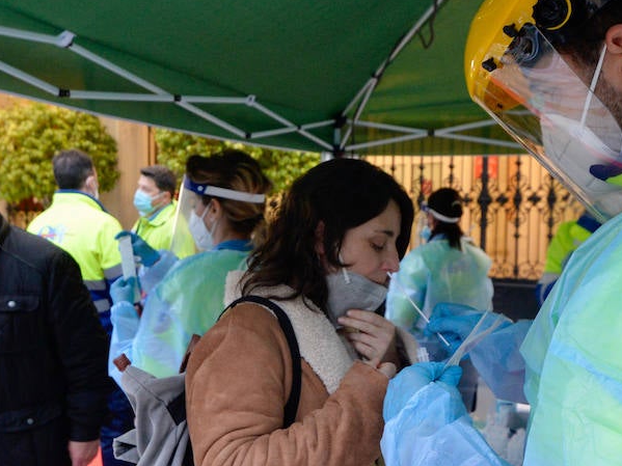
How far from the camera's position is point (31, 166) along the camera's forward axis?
33.7 feet

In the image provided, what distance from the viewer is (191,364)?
155 centimetres

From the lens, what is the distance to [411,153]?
613 centimetres

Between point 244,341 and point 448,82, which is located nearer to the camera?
point 244,341

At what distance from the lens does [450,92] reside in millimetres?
4764

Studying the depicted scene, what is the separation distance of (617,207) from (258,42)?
260cm

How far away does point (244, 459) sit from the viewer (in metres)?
1.32

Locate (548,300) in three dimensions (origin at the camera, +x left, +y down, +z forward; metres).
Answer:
(-0.32, 0.09, 1.02)

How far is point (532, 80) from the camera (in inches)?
43.0

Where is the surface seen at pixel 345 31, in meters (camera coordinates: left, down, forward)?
(-0.16, -0.96, 3.65)

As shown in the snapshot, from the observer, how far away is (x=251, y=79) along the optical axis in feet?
13.2

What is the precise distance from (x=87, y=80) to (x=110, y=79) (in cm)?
12

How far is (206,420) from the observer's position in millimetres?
1397

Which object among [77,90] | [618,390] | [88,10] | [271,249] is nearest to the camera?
[618,390]

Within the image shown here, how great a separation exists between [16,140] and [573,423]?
35.3 feet

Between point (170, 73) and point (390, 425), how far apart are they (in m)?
2.91

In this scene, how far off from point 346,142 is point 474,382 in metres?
3.74

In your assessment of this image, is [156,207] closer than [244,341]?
No

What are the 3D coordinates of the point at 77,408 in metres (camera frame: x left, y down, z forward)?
(0.90, 0.67, 2.80)

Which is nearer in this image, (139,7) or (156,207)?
(139,7)

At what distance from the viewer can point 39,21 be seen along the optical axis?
9.43 ft

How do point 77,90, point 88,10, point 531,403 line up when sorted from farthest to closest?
point 77,90
point 88,10
point 531,403

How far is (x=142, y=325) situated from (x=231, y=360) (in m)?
1.62
